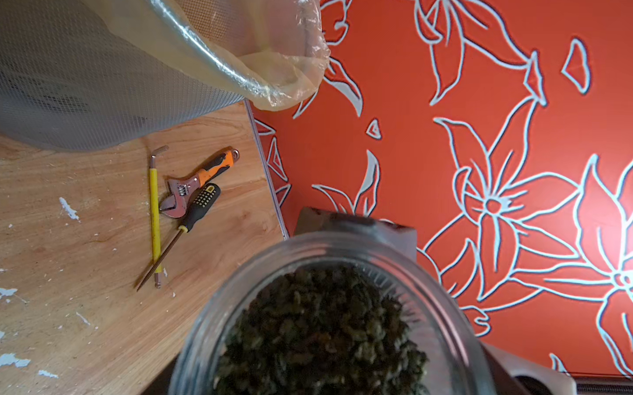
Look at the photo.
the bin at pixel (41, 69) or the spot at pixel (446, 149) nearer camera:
bin at pixel (41, 69)
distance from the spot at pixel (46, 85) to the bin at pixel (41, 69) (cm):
2.2
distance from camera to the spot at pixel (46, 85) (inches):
11.2
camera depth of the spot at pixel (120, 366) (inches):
14.6
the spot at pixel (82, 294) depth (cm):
35.1
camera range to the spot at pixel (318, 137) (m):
0.717
